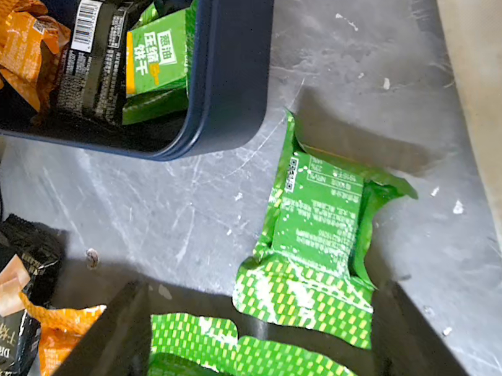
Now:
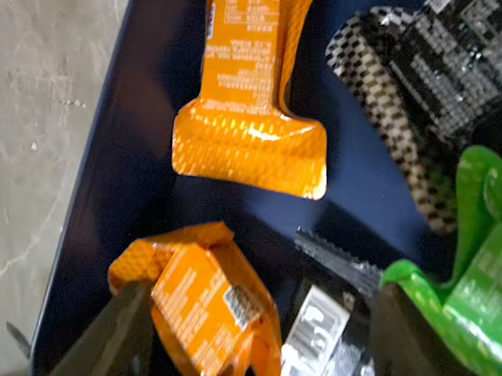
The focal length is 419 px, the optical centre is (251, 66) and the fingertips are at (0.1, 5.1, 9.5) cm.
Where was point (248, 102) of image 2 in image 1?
out of view
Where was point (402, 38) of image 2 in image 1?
out of view
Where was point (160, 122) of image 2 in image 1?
out of view
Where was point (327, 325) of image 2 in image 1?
[91, 14]
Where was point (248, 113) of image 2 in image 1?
out of view
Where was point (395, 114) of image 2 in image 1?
out of view
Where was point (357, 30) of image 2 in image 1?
out of view
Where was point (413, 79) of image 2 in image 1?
out of view
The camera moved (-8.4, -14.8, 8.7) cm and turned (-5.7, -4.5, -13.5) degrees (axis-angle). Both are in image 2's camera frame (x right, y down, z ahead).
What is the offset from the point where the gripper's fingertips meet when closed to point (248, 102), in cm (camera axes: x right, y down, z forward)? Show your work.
Match in image 1: out of view, so can't triangulate
Depth ≈ 16.2 cm
Right of the camera = (x − centre x) × depth ÷ focal length = (248 − 251) × 16.2 ÷ 419 = -0.1 cm
Down from the camera = (y − centre y) × depth ÷ focal length = (102 − 66) × 16.2 ÷ 419 = 1.4 cm
From the fingertips = (right, down, depth) − fingertips = (-0.1, 1.4, 16.2) − (0.1, 5.1, 9.5) = (-0.2, -3.7, 6.7) cm
If I closed now, would that point be between the fingertips? no
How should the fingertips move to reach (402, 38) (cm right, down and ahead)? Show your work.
Match in image 1: out of view, so can't triangulate
Depth ≈ 13.9 cm
Right of the camera = (x − centre x) × depth ÷ focal length = (402 − 251) × 13.9 ÷ 419 = 5.0 cm
Down from the camera = (y − centre y) × depth ÷ focal length = (38 − 66) × 13.9 ÷ 419 = -0.9 cm
From the fingertips = (right, down, depth) − fingertips = (5.0, -0.9, 13.9) − (0.1, 5.1, 9.5) = (4.9, -6.0, 4.4) cm
If I closed now, would that point be between the fingertips? no
